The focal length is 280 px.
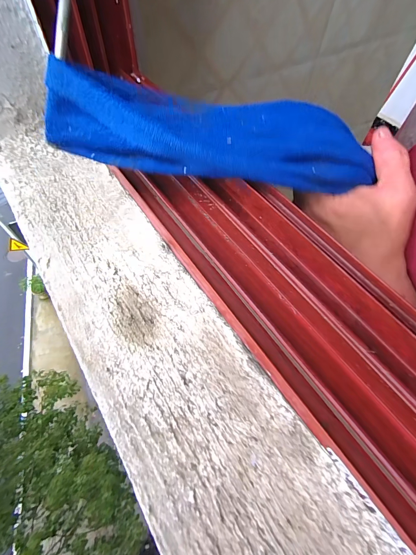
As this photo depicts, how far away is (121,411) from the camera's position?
161 mm

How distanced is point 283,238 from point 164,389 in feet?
0.412

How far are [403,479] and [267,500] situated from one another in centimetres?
6.4

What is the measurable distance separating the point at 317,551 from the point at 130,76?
390 millimetres

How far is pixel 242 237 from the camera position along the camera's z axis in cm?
19.5

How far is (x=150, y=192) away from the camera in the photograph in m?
0.222

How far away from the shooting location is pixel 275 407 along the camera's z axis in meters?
0.153

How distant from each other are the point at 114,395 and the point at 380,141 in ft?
0.829

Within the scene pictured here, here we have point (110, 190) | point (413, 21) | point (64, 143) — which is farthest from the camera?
point (413, 21)

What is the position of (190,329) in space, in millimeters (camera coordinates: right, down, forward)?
(-11, 34, 179)

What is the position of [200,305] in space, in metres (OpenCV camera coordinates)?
(-0.005, 0.019, 0.186)

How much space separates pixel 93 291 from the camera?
0.653 ft

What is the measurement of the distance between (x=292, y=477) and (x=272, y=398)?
0.037 metres

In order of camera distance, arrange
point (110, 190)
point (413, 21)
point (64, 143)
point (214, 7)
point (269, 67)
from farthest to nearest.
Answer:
point (413, 21)
point (269, 67)
point (214, 7)
point (110, 190)
point (64, 143)

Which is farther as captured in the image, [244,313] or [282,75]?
[282,75]

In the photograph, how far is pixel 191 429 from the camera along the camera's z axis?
0.153 meters

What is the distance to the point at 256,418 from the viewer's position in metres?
0.152

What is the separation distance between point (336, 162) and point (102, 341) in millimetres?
198

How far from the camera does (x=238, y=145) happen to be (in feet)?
0.591

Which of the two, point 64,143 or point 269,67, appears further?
point 269,67

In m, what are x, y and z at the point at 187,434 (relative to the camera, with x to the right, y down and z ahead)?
(-0.011, 0.087, 0.152)

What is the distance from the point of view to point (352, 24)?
706 mm

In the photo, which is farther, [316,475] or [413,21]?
[413,21]
